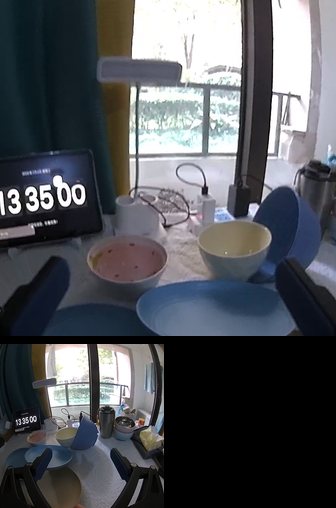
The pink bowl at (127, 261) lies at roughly 38.4 centimetres from the camera.
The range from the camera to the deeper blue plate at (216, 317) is 28.3 centimetres.
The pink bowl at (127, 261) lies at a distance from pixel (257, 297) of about 21.2 centimetres.
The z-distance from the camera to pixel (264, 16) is 55.9 centimetres.
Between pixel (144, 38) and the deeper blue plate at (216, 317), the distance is 187.6 centimetres.
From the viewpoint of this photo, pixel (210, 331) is 25.9 centimetres away.
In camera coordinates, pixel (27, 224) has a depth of 41.4 centimetres.
